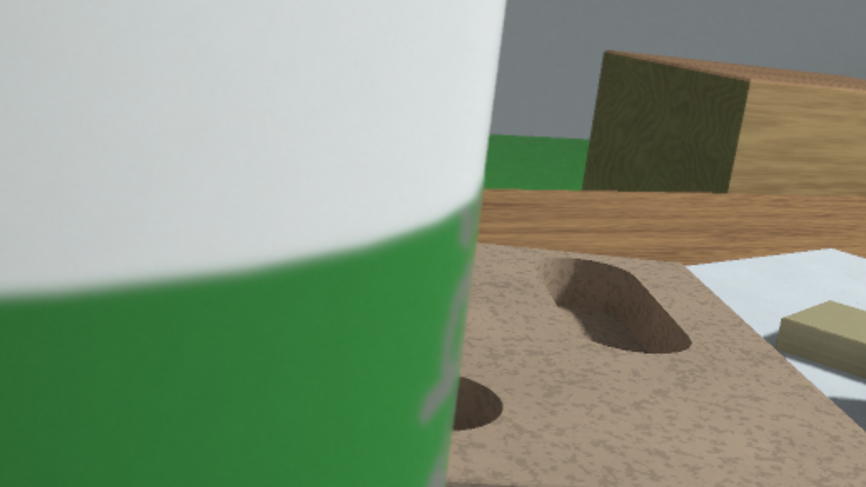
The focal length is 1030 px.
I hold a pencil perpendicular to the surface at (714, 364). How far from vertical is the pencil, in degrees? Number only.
0
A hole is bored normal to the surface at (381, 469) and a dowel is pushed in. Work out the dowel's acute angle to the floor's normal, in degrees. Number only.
90
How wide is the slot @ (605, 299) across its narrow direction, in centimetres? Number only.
3
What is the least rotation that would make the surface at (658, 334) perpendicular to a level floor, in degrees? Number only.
0
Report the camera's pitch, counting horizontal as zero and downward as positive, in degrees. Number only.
14
